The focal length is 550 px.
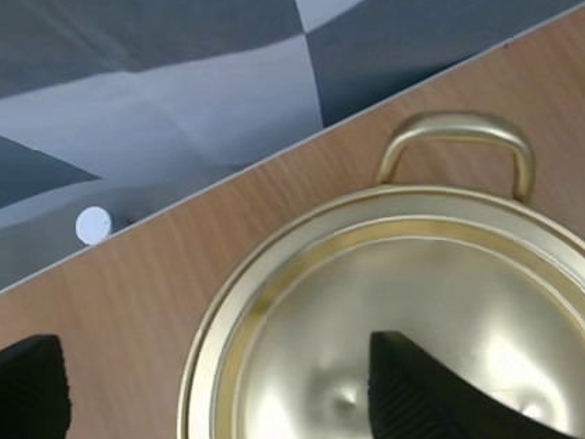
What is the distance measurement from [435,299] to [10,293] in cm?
23.0

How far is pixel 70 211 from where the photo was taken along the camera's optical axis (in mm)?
399

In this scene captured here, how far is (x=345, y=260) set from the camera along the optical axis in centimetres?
21.0

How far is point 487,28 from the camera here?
0.885 ft

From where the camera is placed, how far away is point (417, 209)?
20.2 cm

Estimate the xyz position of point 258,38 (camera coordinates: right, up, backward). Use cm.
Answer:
(-1.4, 7.4, -22.2)

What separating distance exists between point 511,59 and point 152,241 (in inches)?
8.23

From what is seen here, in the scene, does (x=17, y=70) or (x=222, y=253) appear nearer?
(x=17, y=70)

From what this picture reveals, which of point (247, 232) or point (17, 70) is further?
point (247, 232)

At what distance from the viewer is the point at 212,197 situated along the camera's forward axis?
0.952ft

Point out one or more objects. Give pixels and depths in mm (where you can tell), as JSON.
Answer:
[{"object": "shiny lid", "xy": [449, 302], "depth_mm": 202}, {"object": "small white disc", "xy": [94, 225]}]

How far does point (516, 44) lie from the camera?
0.920 feet

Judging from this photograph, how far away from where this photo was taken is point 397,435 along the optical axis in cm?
9.8

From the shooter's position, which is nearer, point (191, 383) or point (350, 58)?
point (191, 383)

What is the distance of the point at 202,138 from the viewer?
12.16 inches

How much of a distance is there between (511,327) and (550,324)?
0.013 metres

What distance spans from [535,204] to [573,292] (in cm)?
8.2

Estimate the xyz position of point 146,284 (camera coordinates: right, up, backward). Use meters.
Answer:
(-0.077, -0.034, -0.286)
